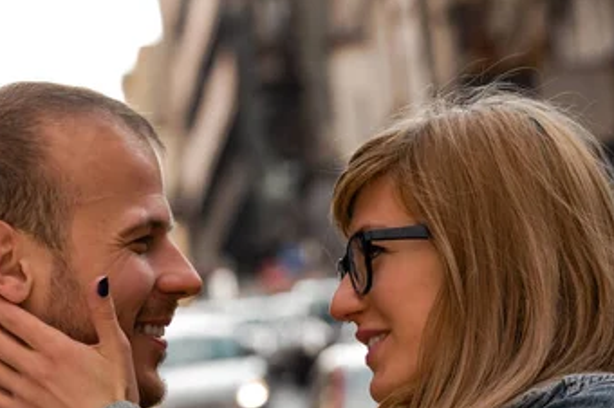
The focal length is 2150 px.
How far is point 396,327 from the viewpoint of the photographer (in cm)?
318

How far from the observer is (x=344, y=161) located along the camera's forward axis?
3.37 m

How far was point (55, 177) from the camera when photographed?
3.33 m

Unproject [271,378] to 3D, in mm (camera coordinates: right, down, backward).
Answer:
(-746, 3689, -45435)

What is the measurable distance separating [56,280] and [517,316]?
2.40ft

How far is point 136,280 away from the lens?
3.36 m

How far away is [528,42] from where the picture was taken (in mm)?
45531

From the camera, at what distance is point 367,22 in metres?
76.8

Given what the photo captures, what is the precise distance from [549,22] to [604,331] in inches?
1634

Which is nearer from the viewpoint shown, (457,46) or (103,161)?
(103,161)

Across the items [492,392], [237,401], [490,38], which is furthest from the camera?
[490,38]

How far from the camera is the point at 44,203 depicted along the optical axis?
3.33 m

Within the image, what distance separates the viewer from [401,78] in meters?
65.5

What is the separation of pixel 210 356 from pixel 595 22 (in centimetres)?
1645

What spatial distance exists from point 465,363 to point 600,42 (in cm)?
3840

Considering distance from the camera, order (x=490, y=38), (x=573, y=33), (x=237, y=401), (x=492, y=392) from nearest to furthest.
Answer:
1. (x=492, y=392)
2. (x=237, y=401)
3. (x=573, y=33)
4. (x=490, y=38)

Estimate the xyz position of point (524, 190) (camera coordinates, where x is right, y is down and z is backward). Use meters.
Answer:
(0.32, -0.02, -3.12)

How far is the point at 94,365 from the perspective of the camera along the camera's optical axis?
3.15m

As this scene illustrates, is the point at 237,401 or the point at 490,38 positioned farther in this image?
the point at 490,38

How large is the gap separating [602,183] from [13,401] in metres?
0.93

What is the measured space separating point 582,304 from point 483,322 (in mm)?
147

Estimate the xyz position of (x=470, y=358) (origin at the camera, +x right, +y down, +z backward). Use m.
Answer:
(0.23, 0.22, -3.05)

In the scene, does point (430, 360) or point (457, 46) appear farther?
point (457, 46)
